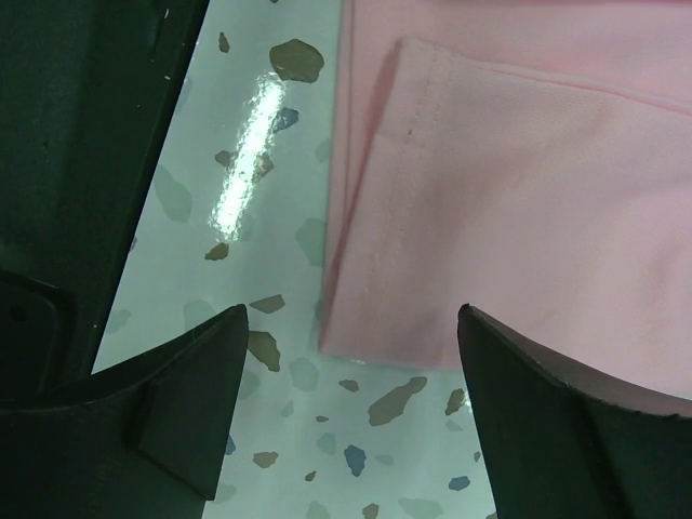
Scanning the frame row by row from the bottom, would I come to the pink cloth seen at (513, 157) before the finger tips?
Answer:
No.
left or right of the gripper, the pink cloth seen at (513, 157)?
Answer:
Right, judging by the image.
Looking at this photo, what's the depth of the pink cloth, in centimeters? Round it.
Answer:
16 centimetres.
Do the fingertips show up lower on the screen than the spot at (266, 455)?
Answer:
No.
